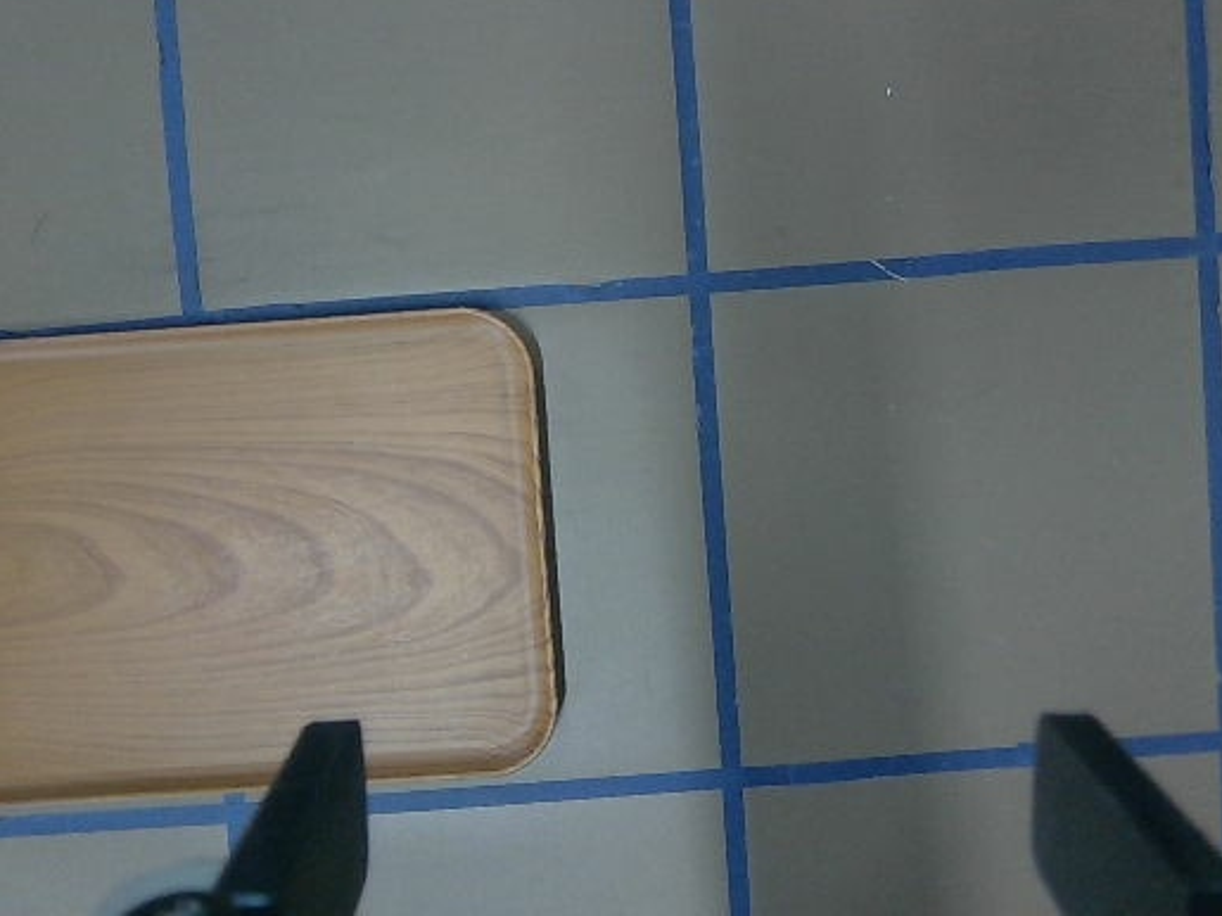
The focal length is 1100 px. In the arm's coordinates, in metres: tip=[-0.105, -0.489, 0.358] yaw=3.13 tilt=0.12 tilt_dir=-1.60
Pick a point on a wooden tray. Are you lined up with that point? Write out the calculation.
Wooden tray: at (221, 546)
Spot straight below the gripper: (639, 476)
Gap right in the picture ≈ -0.202 m
Gap up in the picture ≈ -0.030 m
Picture right, in the arm's axes = (cos(yaw), sin(yaw)) = (cos(3.13), sin(3.13)) = (-1.000, 0.012)
Picture up, in the arm's axes = (-sin(yaw), cos(yaw)) = (-0.012, -1.000)
Move = gap right × picture right + gap up × picture up = -0.202 × (-1.000, 0.012) + (-0.030) × (-0.012, -1.000) = (0.202, 0.028) m
New position = tip + move = (-0.105, -0.489) + (0.202, 0.028) = (0.097, -0.461) m
Distance to move = √(0.202² + 0.028²) = 0.204 m
Lined up (within 0.02 m)? 0.204 ≥ 0.02, so no
